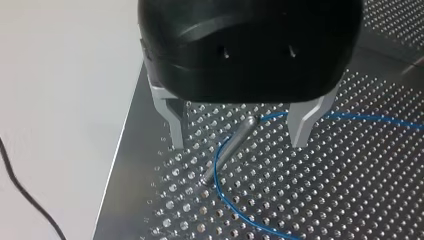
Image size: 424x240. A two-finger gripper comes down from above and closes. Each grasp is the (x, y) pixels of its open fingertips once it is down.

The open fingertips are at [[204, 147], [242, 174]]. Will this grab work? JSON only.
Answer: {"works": false, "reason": "misses"}

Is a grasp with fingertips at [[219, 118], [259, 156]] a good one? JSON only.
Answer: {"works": true}

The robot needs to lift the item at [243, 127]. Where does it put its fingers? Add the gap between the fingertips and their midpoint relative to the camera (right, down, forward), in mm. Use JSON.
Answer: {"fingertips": [[224, 113], [259, 157]], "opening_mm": 51, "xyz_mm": [23, 5, 271]}

